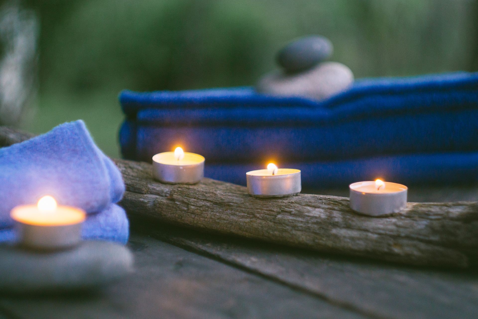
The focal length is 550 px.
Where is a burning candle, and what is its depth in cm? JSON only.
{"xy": [48, 224], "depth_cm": 27.2}
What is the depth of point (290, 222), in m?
0.342
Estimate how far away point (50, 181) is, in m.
0.312
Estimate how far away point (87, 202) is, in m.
0.314
